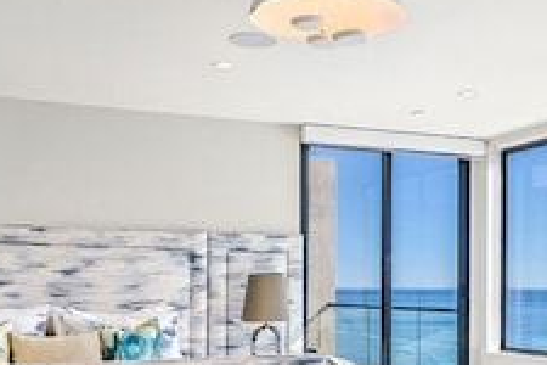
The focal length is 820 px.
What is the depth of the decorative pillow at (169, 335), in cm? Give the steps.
Opposite edges: (169, 309), (170, 360)
Real span ≈ 32.1 cm
Apparent span = √((170 − 169)² + (360 − 309)²) = 51 px
Depth = focal length × real span ÷ apparent span = 820 × 32.1 ÷ 51 = 516.1 cm
